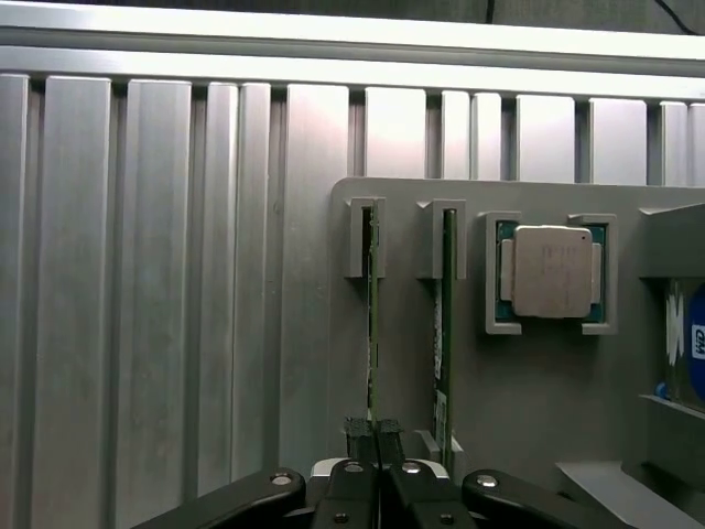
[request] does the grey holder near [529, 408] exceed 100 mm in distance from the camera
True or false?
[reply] True
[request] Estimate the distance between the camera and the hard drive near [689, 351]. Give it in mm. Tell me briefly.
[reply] Roughly 199 mm.
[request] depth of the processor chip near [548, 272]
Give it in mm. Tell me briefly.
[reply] Looks like 202 mm.
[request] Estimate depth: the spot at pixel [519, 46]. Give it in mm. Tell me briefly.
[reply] Depth: 226 mm.
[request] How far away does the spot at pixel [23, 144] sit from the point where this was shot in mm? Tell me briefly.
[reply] I'd say 212 mm.
